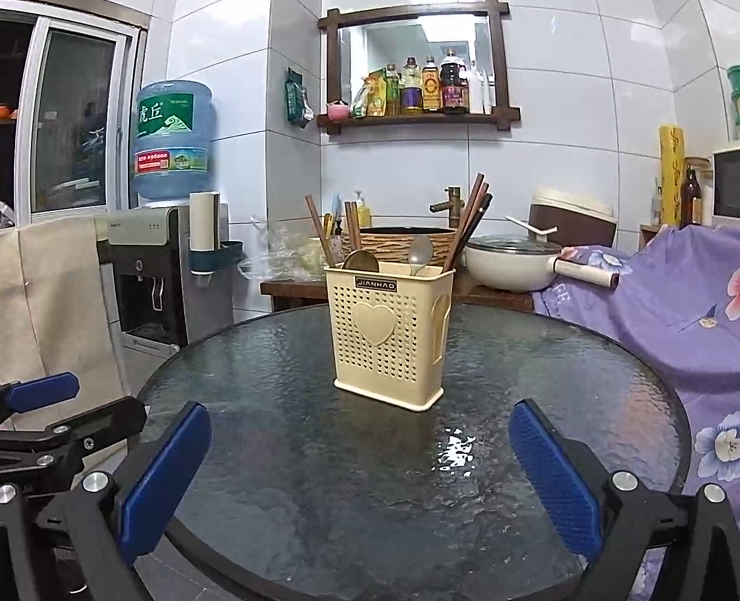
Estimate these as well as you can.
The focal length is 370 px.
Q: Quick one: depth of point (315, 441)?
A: ~36.3 centimetres
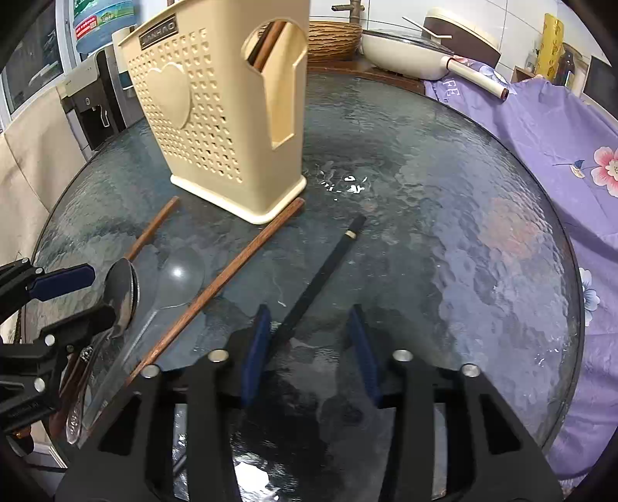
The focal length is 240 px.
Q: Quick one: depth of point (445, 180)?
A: ~21.1 centimetres
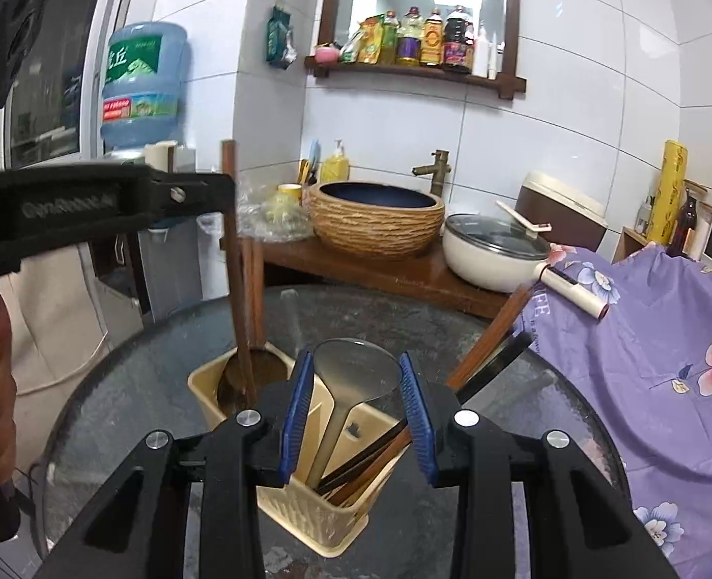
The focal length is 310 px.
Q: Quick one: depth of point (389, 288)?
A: ~72.2 centimetres
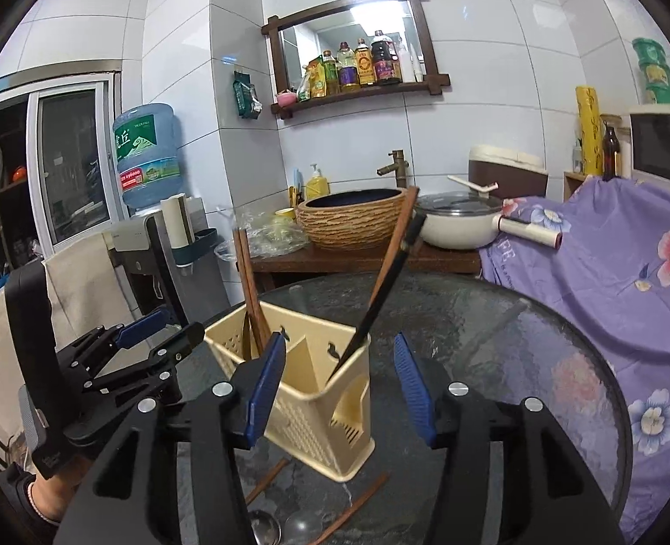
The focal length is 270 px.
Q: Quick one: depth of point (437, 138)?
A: ~93.0 centimetres
